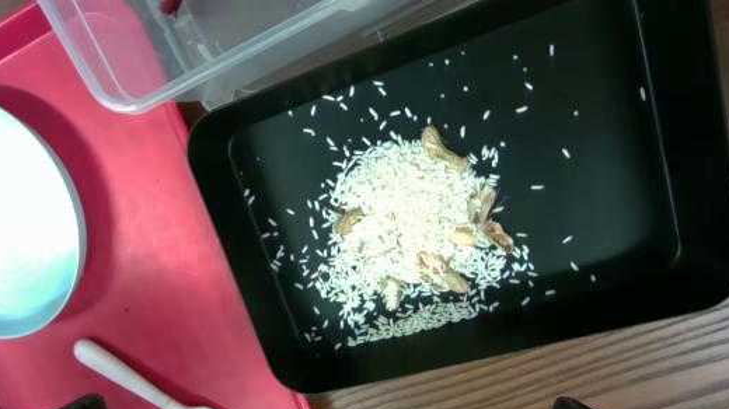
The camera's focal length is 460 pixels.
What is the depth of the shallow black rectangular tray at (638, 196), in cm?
24.3
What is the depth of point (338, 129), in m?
0.28
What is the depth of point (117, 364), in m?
0.35
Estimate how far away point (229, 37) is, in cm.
28.0
